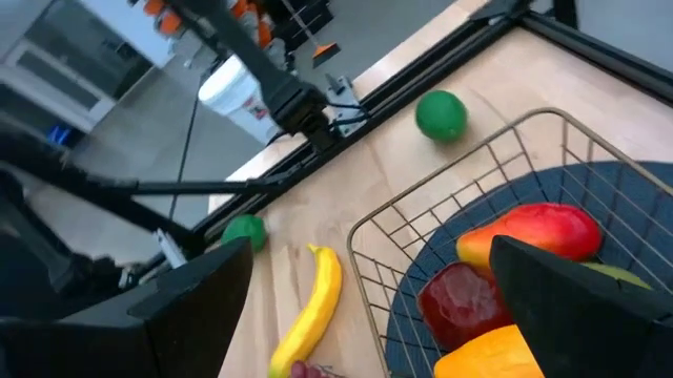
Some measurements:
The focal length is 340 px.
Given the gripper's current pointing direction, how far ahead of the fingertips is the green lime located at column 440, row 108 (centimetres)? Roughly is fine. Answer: 37 cm
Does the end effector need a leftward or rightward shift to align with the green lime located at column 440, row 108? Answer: Right
